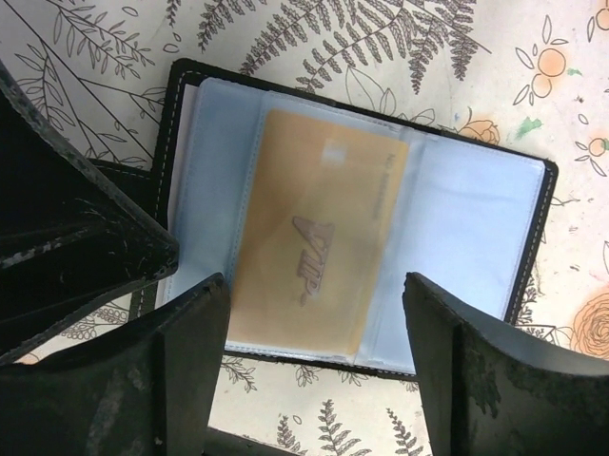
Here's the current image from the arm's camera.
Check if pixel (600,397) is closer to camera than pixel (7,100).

Yes.

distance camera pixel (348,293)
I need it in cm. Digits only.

15.9

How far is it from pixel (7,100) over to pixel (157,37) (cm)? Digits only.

7.7

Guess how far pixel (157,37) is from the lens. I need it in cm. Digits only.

14.2

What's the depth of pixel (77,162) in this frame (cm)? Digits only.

9.8

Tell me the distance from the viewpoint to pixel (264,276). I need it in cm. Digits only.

15.2

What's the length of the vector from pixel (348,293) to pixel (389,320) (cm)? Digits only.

2.2

